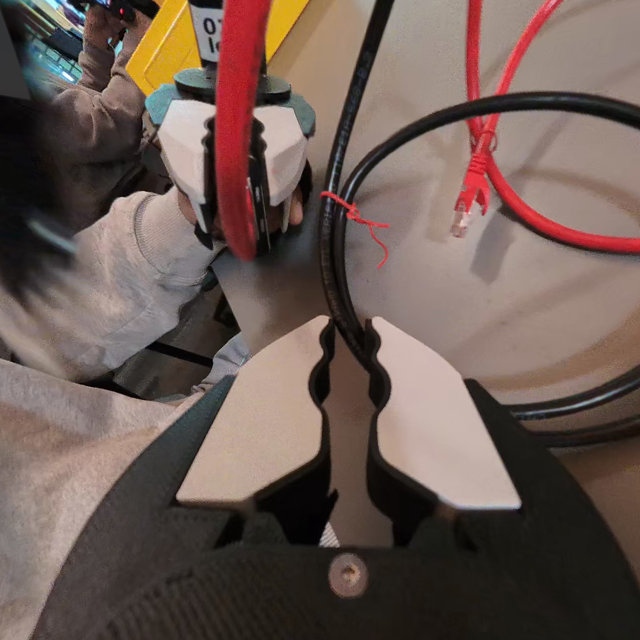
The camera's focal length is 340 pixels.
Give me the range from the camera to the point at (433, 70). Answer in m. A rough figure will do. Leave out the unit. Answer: 0.25
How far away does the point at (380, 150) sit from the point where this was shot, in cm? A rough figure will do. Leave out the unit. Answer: 15
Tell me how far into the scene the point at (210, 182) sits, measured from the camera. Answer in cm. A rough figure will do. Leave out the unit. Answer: 17
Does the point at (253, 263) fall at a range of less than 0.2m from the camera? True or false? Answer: false
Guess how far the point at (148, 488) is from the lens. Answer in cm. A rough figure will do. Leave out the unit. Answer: 7
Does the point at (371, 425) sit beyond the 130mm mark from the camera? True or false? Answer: false
